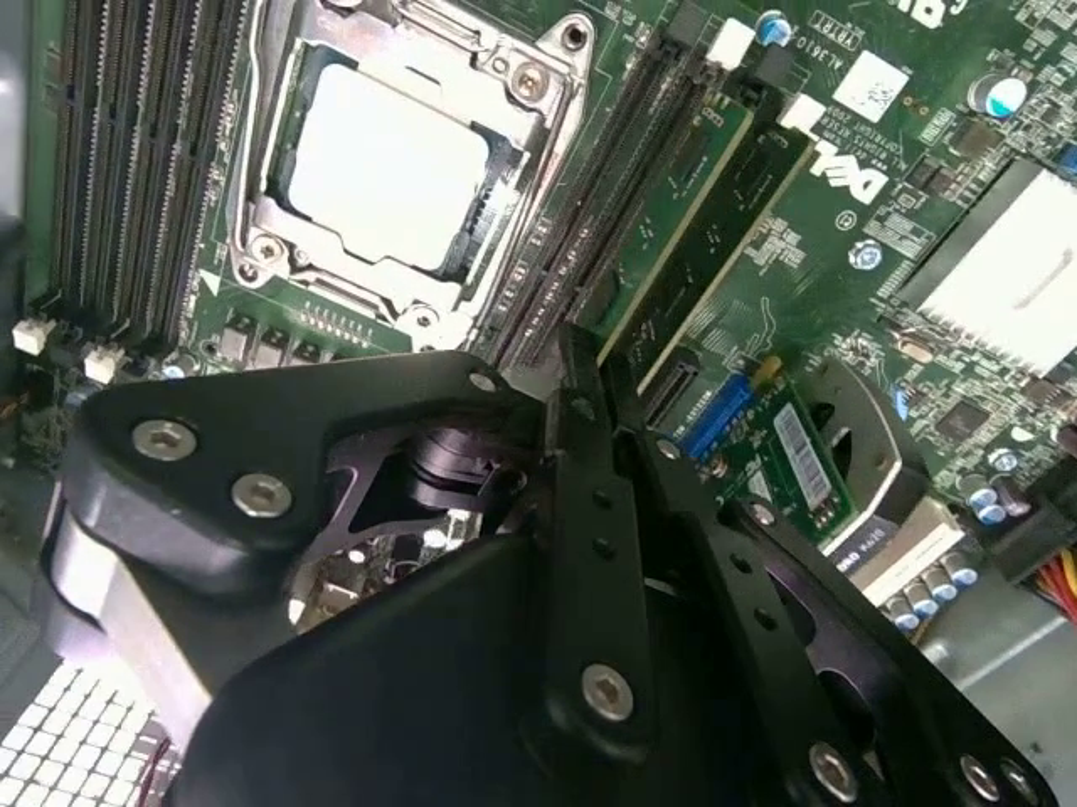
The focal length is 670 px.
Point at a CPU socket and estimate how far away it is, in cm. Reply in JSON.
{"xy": [421, 126], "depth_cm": 15.9}
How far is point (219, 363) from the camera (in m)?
0.209
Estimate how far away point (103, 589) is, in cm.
7.3
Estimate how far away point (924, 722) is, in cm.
8.6
